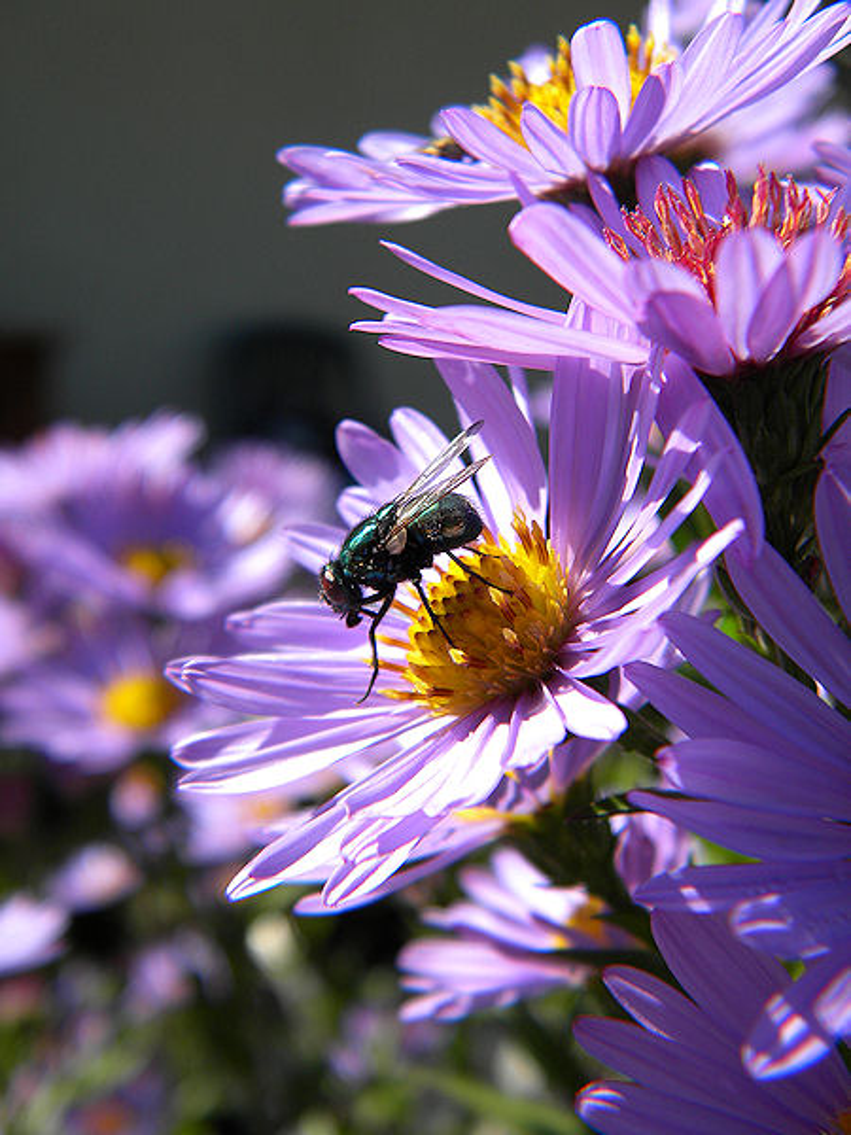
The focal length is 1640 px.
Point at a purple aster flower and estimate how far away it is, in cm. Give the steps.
Pixel: (496, 646)
Edges: (235, 895), (655, 390)
Span in the image = √((655 - 235)² + (895 - 390)²) = 657 px
Real span ≈ 2.9 cm
Distance = focal length × real span / span in the image = 1640 × 2.9 / 657 = 7.2 cm
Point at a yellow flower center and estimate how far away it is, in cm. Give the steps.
Pixel: (560, 86)
Edges: (479, 112), (666, 48)
Span in the image = √((666 - 479)² + (112 - 48)²) = 198 px
Real span ≈ 1.1 cm
Distance = focal length × real span / span in the image = 1640 × 1.1 / 198 = 9.1 cm
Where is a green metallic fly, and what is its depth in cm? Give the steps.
Pixel: (403, 545)
Edges: (347, 625), (481, 422)
Span in the image = √((481 - 347)² + (625 - 422)²) = 243 px
Real span ≈ 1.2 cm
Distance = focal length × real span / span in the image = 1640 × 1.2 / 243 = 8.1 cm
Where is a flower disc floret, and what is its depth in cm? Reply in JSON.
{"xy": [488, 625], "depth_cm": 7.8}
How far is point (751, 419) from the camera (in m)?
0.067
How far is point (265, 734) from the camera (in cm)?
7.2
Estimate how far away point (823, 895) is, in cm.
5.8
